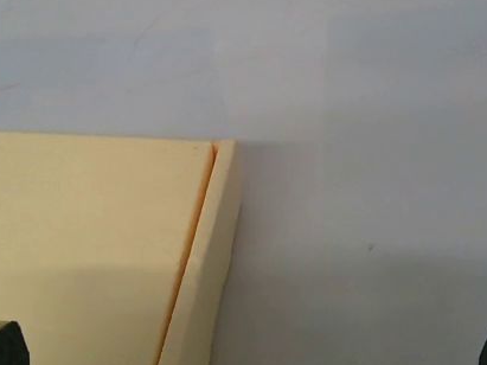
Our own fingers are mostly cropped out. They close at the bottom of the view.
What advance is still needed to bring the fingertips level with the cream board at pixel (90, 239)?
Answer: 2.1 inches
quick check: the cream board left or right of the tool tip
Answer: left
